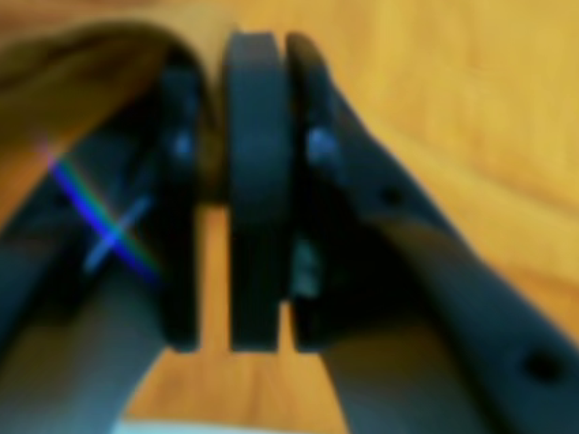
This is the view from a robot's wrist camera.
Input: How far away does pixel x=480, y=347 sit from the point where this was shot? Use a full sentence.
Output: In camera coordinates, pixel x=480, y=347 has a depth of 6.8cm.
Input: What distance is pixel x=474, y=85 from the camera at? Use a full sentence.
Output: The camera is separated from pixel x=474, y=85 by 20.7cm.
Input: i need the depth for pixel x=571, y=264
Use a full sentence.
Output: The depth of pixel x=571, y=264 is 23.5cm.
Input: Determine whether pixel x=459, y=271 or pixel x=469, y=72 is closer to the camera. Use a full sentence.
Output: The nearer to the camera, of pixel x=459, y=271 and pixel x=469, y=72, is pixel x=459, y=271.
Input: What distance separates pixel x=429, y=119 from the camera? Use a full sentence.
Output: The camera sees pixel x=429, y=119 at a depth of 20.3cm.
